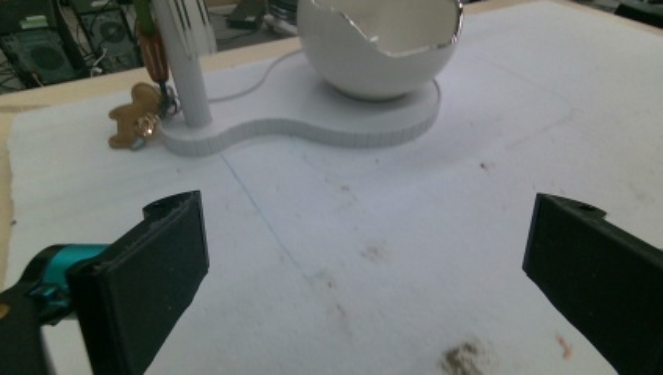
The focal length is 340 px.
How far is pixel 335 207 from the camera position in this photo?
0.228m

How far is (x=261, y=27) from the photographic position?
2015mm

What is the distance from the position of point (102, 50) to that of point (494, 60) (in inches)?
57.73

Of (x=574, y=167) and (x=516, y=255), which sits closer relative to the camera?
(x=516, y=255)

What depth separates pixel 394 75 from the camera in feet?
0.839

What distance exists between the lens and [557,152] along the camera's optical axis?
286 millimetres

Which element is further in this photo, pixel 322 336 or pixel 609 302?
pixel 322 336

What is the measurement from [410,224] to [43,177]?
252 millimetres

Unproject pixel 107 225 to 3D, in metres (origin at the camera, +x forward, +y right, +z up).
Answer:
(0.207, -0.138, -0.023)

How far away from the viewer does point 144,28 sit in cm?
20.8

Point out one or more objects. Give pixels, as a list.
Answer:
- bowl (379,47)

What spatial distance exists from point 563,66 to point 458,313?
1.249 ft

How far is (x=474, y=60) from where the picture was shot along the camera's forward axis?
1.333 feet

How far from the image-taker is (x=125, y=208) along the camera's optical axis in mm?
217

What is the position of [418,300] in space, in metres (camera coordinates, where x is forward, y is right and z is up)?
(0.184, 0.047, -0.062)

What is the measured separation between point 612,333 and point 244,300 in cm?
15.3

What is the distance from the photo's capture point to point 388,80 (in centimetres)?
25.9

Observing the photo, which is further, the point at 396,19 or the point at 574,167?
the point at 396,19
